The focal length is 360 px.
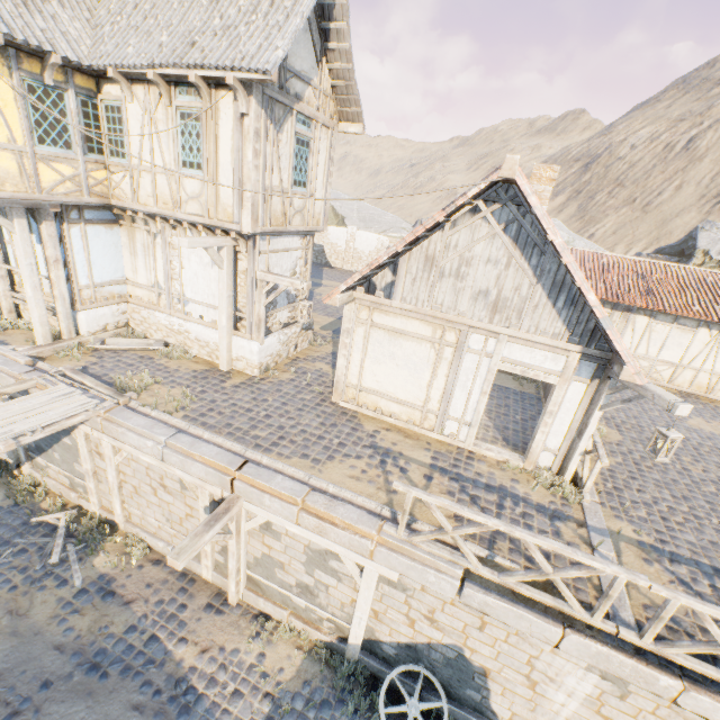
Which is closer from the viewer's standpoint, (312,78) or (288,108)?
(288,108)

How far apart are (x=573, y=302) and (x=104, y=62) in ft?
37.3

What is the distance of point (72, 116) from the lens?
857cm

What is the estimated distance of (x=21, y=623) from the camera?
22.9 ft

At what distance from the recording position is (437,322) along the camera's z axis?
315 inches

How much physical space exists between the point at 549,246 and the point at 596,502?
17.6ft

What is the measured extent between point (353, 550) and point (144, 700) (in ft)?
14.7

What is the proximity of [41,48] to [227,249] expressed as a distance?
507cm

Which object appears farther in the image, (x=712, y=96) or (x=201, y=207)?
(x=712, y=96)

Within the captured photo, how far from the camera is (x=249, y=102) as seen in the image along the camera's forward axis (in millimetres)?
7668

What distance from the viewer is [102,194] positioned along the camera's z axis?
964 cm

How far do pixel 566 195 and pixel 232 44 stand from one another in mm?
62955

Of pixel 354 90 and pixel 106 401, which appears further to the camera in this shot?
pixel 354 90

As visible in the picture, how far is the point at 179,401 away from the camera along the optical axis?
8.73m

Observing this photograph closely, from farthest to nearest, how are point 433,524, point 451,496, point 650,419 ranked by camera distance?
point 650,419 > point 451,496 > point 433,524

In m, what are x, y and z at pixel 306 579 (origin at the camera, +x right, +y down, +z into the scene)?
(-1.05, 4.31, 7.05)

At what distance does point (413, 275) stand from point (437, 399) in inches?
118

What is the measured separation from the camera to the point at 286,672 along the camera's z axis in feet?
22.6

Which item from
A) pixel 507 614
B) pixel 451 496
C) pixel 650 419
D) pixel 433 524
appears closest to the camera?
pixel 507 614

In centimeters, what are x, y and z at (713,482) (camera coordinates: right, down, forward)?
(881, 304, 897)

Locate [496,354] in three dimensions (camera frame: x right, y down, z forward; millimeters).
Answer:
(2929, -108, 7715)

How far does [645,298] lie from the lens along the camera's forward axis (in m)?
13.6

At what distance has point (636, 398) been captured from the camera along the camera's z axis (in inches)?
253
